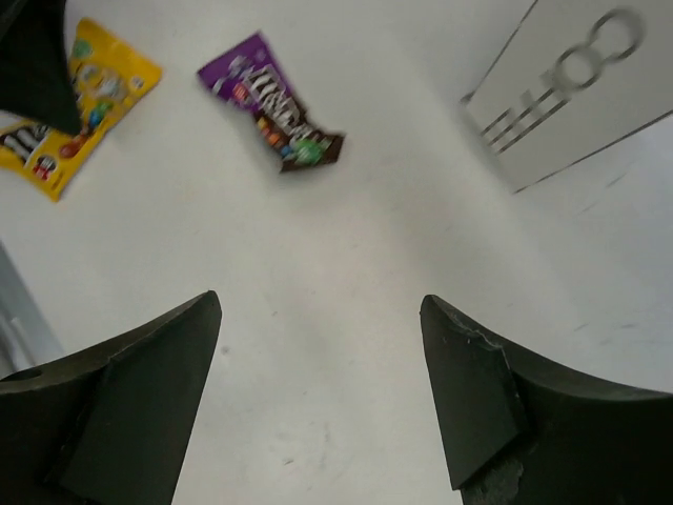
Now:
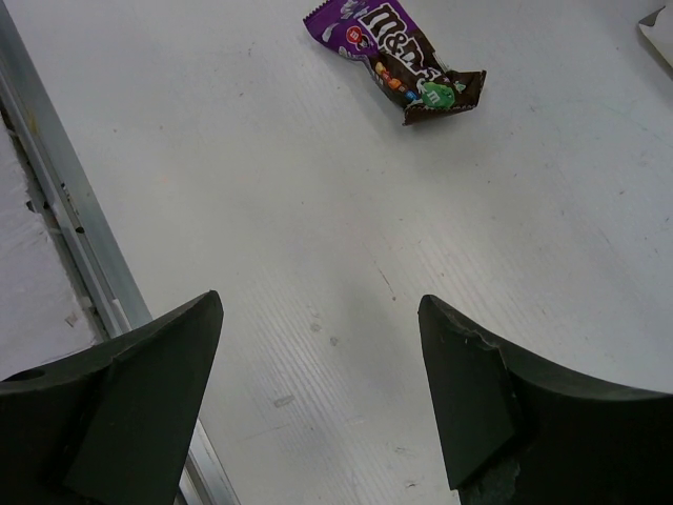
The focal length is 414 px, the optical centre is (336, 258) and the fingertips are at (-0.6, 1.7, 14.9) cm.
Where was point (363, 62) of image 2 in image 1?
[248, 115]
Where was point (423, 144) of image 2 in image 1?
[296, 188]
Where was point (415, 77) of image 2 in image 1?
[290, 134]
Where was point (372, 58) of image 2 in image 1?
[255, 113]
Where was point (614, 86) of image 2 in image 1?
[443, 146]
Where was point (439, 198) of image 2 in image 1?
[310, 231]
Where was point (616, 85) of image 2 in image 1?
[445, 145]
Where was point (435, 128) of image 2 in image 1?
[306, 176]
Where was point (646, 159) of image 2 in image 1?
[465, 204]
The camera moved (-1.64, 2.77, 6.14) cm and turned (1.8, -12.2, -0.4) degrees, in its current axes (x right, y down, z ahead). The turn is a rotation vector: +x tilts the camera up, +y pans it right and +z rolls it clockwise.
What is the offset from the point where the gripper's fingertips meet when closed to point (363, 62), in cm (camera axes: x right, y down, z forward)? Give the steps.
Match in image 1: (248, 115)
Lens distortion: small
Corrected for the turn = (248, 115) rotated by (-1.8, 12.2, 0.4) degrees = (339, 132)
Disparity in y = 132 - 62 = 70 px
Pixels from centre = 132 - 258 = -126 px
Depth = (focal length · move down - pixels from centre · move ahead) / disparity = (414 · 2.77 - (-126) · 6.14) / 70 = (1146.78 - (-773.64)) / 70 = 1920.42 / 70 = 27.4 cm
Right of the camera = (x - centre x) · depth / focal length = (363 - 336) · 27.4 / 414 = 1.8 cm
Down from the camera = (y - centre y) · depth / focal length = (62 - 258) · 27.4 / 414 = -13.0 cm
Offset = (right, down, depth) - fingertips = (1.8, -13.0, 27.4) - (-0.6, 1.7, 14.9) = (2.4, -14.7, 12.5) cm
Is that point where the fingertips would close? no
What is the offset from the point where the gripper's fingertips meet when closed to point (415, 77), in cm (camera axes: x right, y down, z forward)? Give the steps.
Match in image 1: (290, 134)
Lens distortion: small
Corrected for the turn = (290, 134) rotated by (-1.8, 12.2, 0.4) degrees = (379, 148)
Disparity in y = 148 - 77 = 71 px
Pixels from centre = 148 - 258 = -110 px
Depth = (focal length · move down - pixels from centre · move ahead) / disparity = (414 · 2.77 - (-110) · 6.14) / 71 = (1146.78 - (-675.4)) / 71 = 1822.18 / 71 = 25.7 cm
Right of the camera = (x - centre x) · depth / focal length = (415 - 336) · 25.7 / 414 = 4.9 cm
Down from the camera = (y - centre y) · depth / focal length = (77 - 258) · 25.7 / 414 = -11.2 cm
Offset = (right, down, depth) - fingertips = (4.9, -11.2, 25.7) - (-0.6, 1.7, 14.9) = (5.5, -12.9, 10.8) cm
Is that point where the fingertips would close? no
